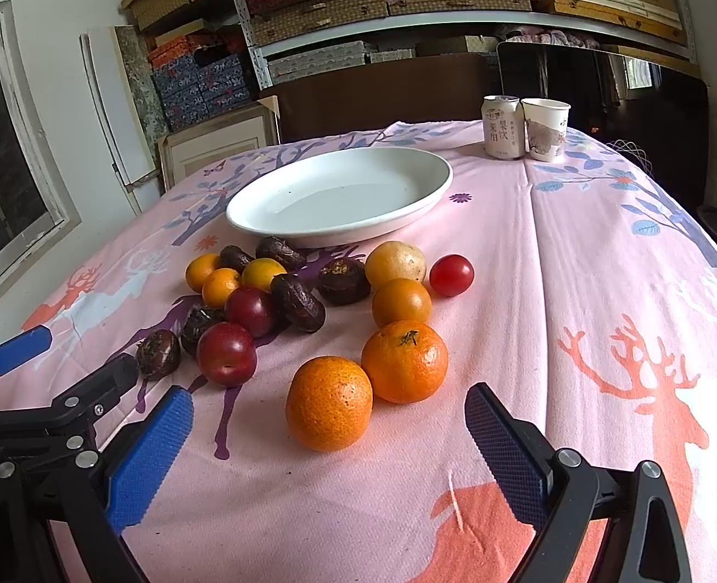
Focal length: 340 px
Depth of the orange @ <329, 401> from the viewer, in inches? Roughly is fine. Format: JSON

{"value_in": 5}

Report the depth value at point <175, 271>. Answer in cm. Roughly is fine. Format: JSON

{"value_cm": 34}

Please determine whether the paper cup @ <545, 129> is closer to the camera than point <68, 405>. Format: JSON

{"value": false}

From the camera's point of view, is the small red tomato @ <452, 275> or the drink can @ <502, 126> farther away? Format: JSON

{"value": "drink can"}

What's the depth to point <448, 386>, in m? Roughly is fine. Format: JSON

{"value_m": 0.18}

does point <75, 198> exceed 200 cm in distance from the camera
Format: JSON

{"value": false}

